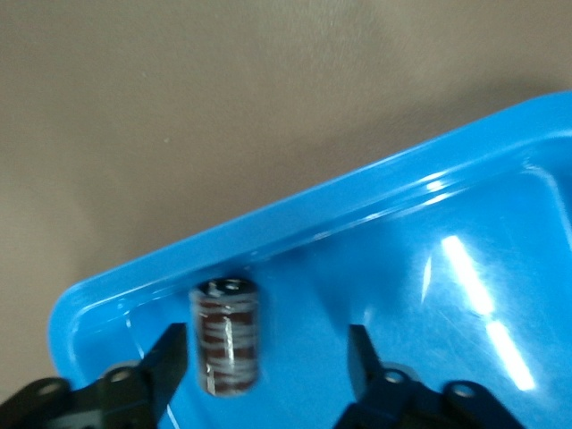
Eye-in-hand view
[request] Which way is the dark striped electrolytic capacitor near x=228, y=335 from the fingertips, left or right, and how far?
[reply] Left 1.6 centimeters.
